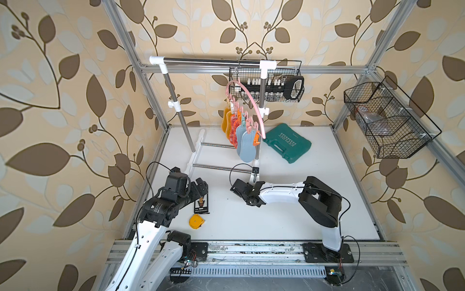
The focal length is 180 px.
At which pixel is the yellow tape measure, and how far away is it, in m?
(195, 222), 0.824 m
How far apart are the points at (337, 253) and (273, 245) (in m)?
0.259
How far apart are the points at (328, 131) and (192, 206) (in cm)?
98.0
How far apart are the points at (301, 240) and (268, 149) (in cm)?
51.4
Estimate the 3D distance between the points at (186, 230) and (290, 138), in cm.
75.5
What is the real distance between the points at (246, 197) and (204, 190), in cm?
17.0
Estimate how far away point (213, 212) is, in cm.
86.9
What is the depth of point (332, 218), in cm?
48.2
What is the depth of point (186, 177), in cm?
57.4
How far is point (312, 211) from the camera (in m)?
0.493
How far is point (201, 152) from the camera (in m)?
1.092
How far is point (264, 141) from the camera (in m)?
1.124
